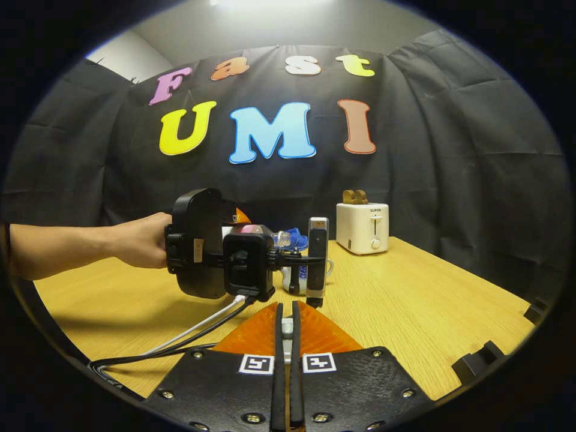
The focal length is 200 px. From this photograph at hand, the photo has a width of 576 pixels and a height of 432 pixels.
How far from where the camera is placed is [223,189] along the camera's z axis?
743mm

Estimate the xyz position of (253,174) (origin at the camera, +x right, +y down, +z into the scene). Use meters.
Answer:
(-0.136, -0.188, 0.734)

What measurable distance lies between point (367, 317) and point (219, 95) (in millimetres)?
1076

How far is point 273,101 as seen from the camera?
0.72 meters

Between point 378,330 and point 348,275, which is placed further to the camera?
point 348,275

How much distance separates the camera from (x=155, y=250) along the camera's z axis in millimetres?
171

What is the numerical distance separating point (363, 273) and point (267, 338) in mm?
363

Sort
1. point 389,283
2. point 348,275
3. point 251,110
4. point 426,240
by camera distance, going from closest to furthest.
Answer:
point 389,283 < point 348,275 < point 426,240 < point 251,110

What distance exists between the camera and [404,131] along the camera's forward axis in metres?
0.68

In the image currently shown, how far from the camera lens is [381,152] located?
719 mm

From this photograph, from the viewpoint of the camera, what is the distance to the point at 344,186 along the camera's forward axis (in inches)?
29.09

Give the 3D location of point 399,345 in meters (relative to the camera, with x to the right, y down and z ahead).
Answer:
(0.130, 0.166, 0.141)

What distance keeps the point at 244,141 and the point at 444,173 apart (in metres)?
0.83

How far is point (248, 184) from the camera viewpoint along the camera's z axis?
739 mm

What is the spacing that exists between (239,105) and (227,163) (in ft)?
1.08

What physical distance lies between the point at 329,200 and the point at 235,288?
630mm

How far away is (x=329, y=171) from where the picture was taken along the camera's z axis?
0.73 meters

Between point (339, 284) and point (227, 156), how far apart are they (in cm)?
67.4

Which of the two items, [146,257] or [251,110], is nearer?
[146,257]

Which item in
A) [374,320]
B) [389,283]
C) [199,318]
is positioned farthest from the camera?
[389,283]

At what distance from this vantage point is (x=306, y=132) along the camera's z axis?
0.72 m

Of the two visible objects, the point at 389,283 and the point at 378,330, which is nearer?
the point at 378,330

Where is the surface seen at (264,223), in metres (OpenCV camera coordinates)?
(-0.093, 0.034, 0.764)
